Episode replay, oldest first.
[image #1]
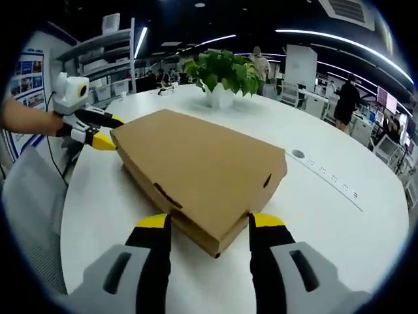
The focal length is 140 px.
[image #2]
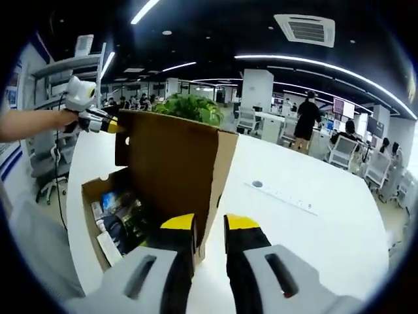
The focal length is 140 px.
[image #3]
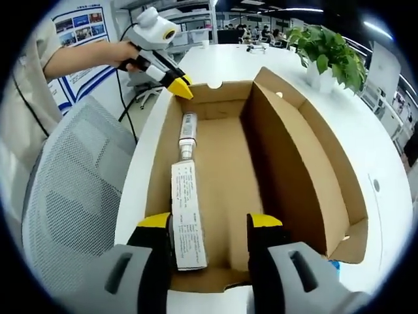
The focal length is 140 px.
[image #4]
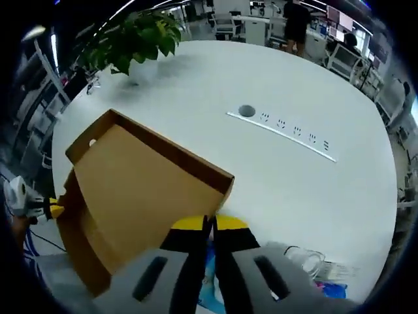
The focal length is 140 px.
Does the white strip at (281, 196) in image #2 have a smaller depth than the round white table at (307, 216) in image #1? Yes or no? No
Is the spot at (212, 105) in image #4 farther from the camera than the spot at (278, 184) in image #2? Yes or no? No
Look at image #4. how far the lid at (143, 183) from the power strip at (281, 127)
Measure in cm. About 28.8cm
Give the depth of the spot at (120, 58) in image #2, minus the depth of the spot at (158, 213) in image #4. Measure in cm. 315.6cm
